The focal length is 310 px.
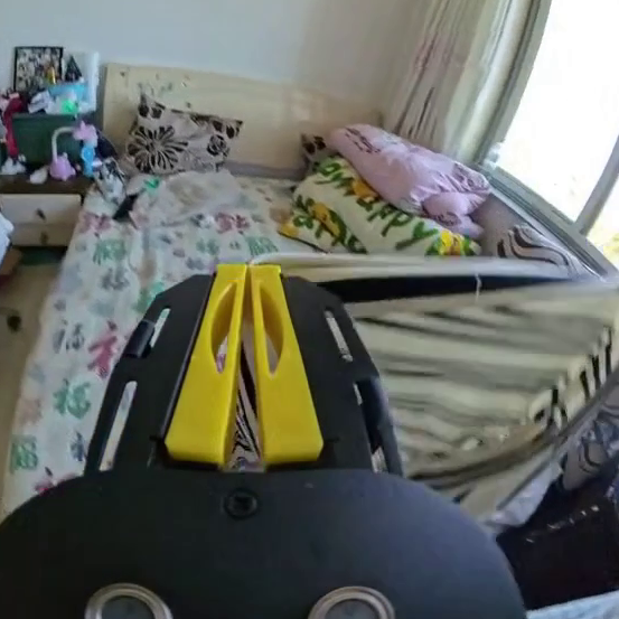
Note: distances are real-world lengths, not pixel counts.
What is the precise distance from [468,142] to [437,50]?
0.55 metres

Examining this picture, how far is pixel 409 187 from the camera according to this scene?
3.866 ft

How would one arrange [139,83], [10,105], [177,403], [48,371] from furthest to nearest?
[139,83] > [10,105] > [48,371] > [177,403]

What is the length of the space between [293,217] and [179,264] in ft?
1.98

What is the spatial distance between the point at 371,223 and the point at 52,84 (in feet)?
5.79

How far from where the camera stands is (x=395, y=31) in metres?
1.48

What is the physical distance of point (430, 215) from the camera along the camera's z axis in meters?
1.21

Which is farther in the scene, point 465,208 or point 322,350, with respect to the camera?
point 465,208

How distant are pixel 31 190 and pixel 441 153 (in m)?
2.11

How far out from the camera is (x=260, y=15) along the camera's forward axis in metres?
1.22

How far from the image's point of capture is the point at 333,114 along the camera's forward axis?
1.74 meters

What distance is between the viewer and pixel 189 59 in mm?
1276

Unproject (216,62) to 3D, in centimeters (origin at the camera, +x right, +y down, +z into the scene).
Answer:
(-47.5, -137.8, 133.7)

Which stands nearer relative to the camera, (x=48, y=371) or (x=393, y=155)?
(x=48, y=371)

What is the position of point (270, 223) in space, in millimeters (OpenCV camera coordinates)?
(-177, -397, 1402)

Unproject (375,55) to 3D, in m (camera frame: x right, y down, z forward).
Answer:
(0.503, -1.577, 1.570)

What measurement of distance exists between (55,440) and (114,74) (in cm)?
178.4

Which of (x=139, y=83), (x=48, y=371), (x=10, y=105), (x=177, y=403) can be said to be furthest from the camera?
(x=139, y=83)

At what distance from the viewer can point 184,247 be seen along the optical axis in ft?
3.67

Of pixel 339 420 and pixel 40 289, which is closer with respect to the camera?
pixel 339 420

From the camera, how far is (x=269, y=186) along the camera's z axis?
1.68 m

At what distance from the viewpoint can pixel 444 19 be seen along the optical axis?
1.15m

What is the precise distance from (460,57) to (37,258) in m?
2.44
